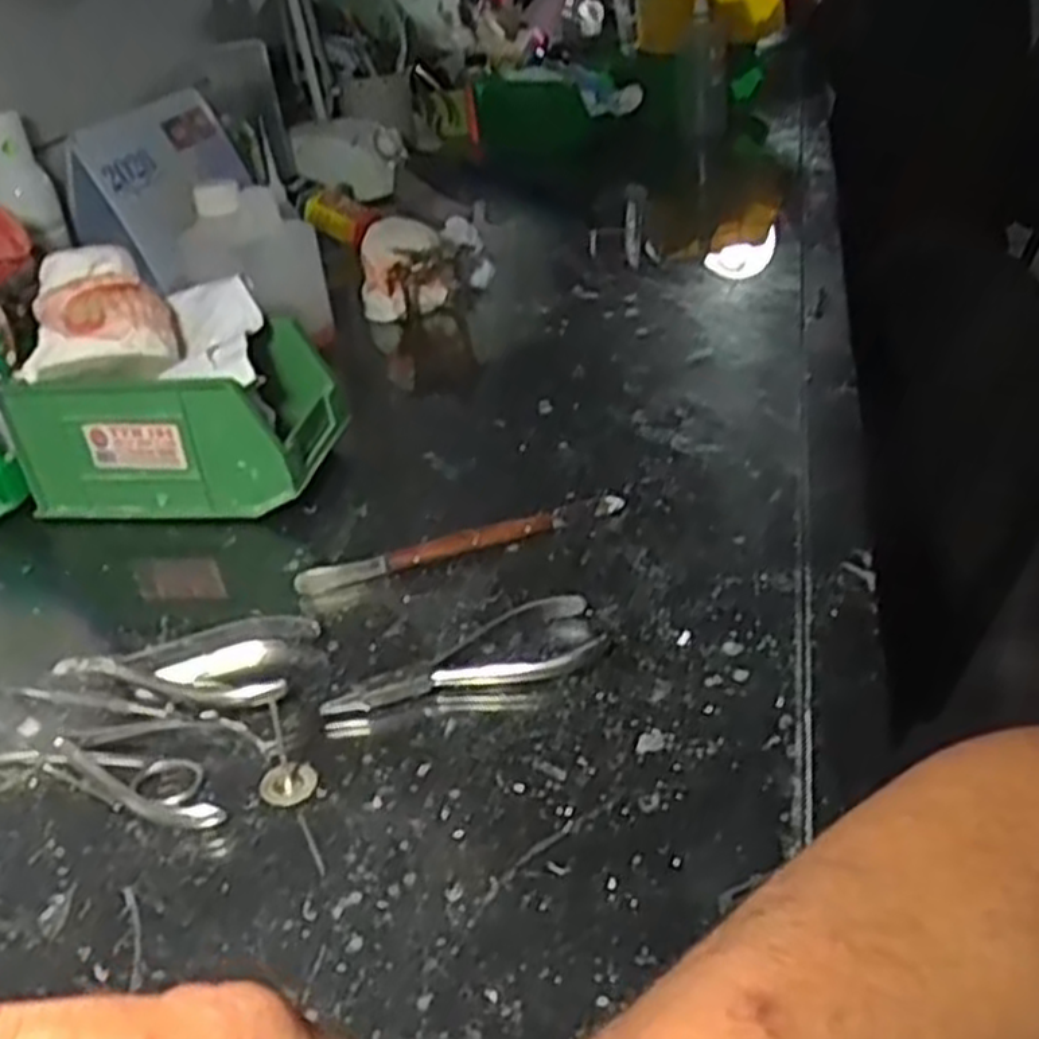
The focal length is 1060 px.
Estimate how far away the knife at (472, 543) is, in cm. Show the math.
Opposite edges: (294, 587), (622, 497)
Physical span parallel to the image plane ≈ 17.5 cm
Span in pixels = √((622 − 294)² + (587 − 497)²) = 340 px
Distance from the camera = focal length × physical span ÷ span in pixels = 1060 × 17.5 ÷ 340 = 54.6 cm
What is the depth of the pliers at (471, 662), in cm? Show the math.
Opposite edges: (319, 711), (604, 630)
Physical span parallel to the image plane ≈ 13.1 cm
Span in pixels = √((604 − 319)² + (711 − 630)²) = 296 px
Distance from the camera = focal length × physical span ÷ span in pixels = 1060 × 13.1 ÷ 296 = 46.9 cm
